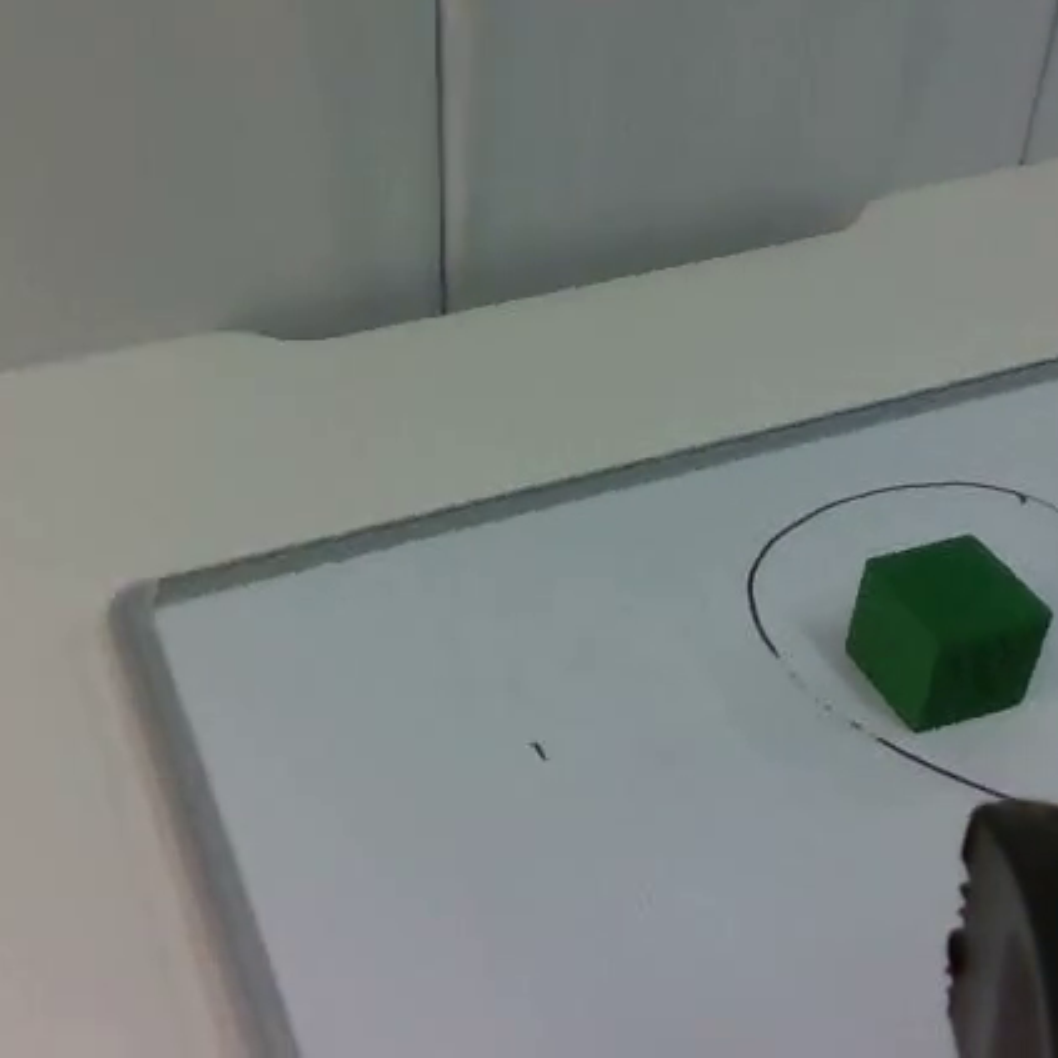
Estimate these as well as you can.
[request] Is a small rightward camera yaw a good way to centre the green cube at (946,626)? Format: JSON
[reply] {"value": "yes"}
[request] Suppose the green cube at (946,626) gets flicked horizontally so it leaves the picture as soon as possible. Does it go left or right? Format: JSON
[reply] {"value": "right"}
